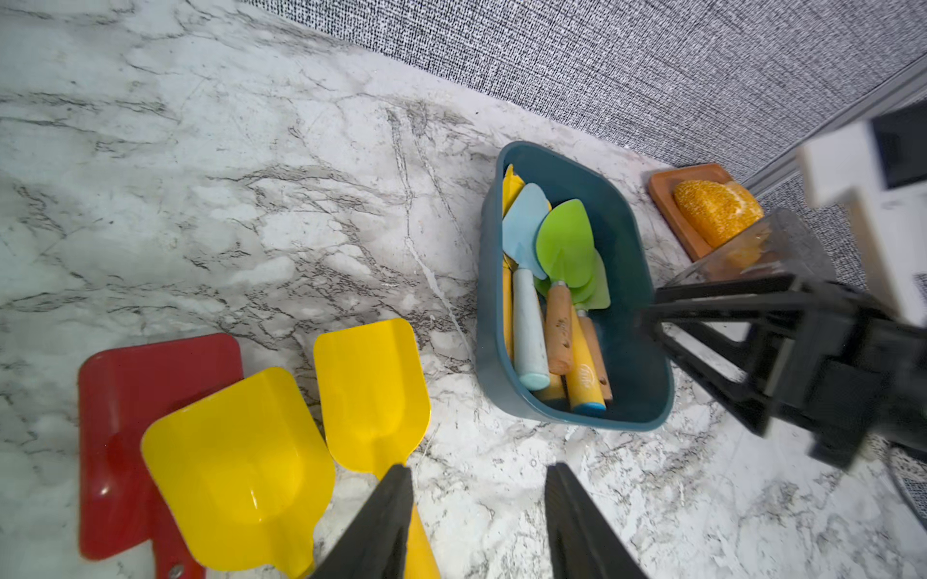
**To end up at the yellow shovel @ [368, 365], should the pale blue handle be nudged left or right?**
Left.

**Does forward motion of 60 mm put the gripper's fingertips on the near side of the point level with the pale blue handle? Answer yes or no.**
Yes.

